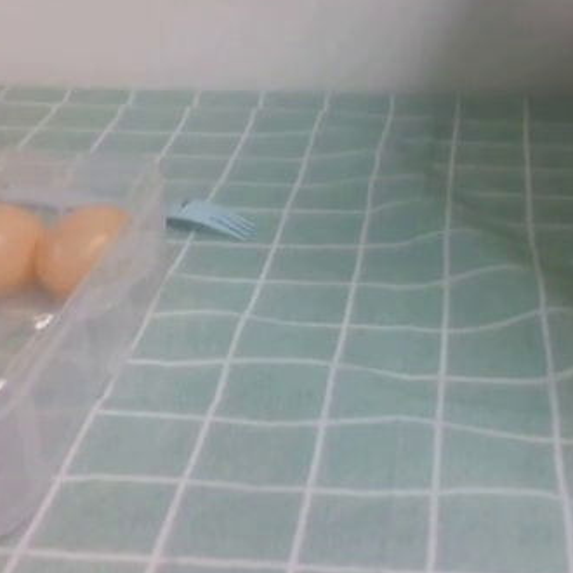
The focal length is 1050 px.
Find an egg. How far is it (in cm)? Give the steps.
Location: (70, 249)
Edges: (41, 284), (103, 207)
Size in the image = sqrt((103 - 41)**2 + (284 - 207)**2) = 99 px
Actual size ~ 4.6 cm
Distance = focal length * actual size / size in the image = 1050 * 4.6 / 99 = 48.8 cm
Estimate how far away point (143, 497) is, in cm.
39.1
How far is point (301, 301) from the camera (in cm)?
51.3
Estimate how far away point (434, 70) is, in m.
0.78
